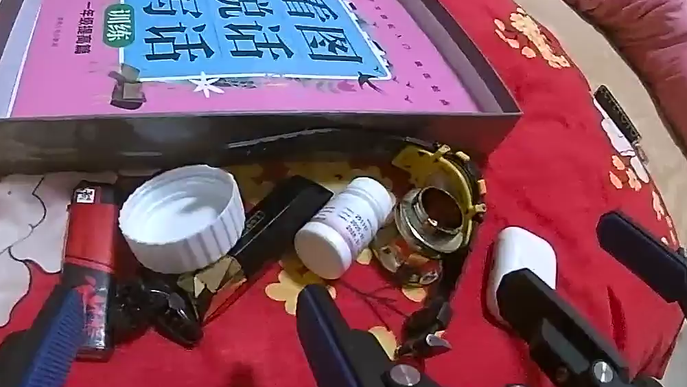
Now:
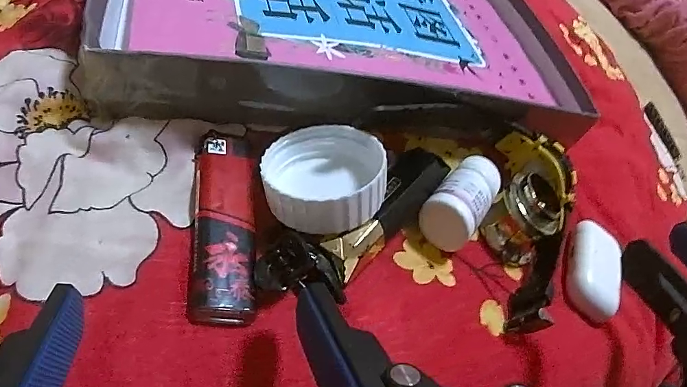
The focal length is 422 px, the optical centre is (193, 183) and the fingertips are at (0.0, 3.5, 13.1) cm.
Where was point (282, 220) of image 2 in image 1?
[141, 262]
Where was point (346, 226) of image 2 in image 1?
[195, 265]
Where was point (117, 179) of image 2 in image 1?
[1, 231]
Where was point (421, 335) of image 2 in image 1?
[290, 364]
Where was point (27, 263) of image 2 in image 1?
out of view
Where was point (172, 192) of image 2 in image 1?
[46, 241]
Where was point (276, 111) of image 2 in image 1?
[145, 156]
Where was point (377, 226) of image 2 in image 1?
[232, 262]
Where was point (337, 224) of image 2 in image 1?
[185, 264]
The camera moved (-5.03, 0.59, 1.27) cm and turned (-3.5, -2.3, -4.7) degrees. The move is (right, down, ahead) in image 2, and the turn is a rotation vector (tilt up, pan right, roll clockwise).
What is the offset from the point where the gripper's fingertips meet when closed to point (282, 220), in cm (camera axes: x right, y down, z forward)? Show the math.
In image 1: (141, 262)
Lens distortion: small
With the camera's turn undone = (141, 262) rotated by (3.5, 2.3, 4.7) degrees = (153, 232)
Shift in x = 153 - 282 = -129 px
Pixels from centre = 153 - 193 = -40 px
Depth = (focal length * move right - pixels from centre * move ahead) / shift = (422 * (-5.03) - (-40) * 1.27) / (-129) = (-2122.66 - (-50.8)) / (-129) = -2071.86 / (-129) = 16.1 cm
Right of the camera = (x - centre x) * depth / focal length = (282 - 193) * 16.1 / 422 = 3.4 cm
Down from the camera = (y - centre y) * depth / focal length = (220 - 183) * 16.1 / 422 = 1.4 cm
Offset = (right, down, depth) - fingertips = (3.4, 1.4, 16.1) - (0.0, 3.5, 13.1) = (3.4, -2.1, 3.0) cm
Would the fingertips close on that exact spot? no
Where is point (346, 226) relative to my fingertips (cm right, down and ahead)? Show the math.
In image 1: (195, 265)
Lens distortion: small
With the camera's turn undone = (195, 265) rotated by (3.5, 2.3, 4.7) degrees = (206, 239)
Shift in x = 206 - 346 = -140 px
Pixels from centre = 206 - 193 = 13 px
Depth = (focal length * move right - pixels from centre * move ahead) / shift = (422 * (-5.03) - 13 * 1.27) / (-140) = (-2122.66 - 16.51) / (-140) = -2139.17 / (-140) = 15.3 cm
Right of the camera: about 5.8 cm
Down from the camera: about 1.7 cm
Offset = (right, down, depth) - fingertips = (5.8, 1.7, 15.3) - (0.0, 3.5, 13.1) = (5.8, -1.8, 2.2) cm
Would the fingertips close on that exact spot? no
